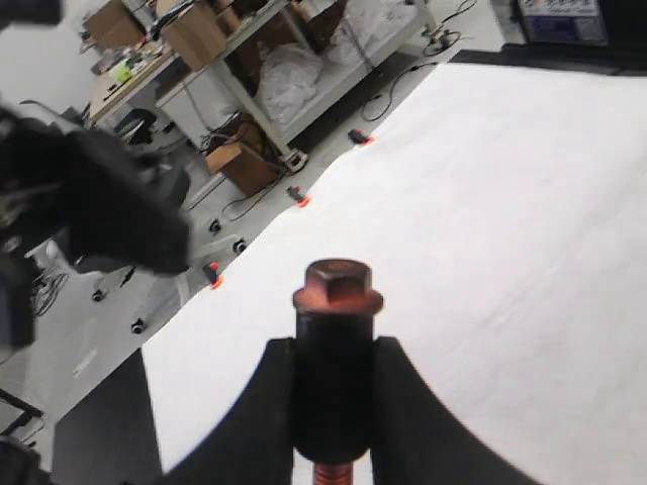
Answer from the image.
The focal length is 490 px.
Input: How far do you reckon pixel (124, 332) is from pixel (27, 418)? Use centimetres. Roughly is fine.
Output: 58 cm.
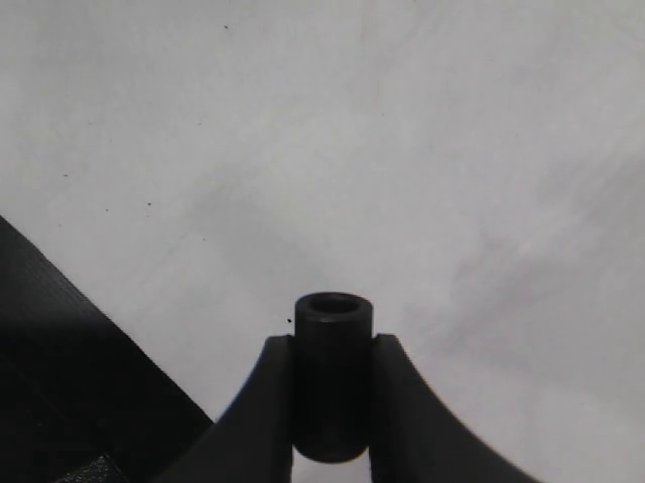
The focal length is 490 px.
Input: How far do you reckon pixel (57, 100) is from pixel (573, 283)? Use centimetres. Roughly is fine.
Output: 30 cm.
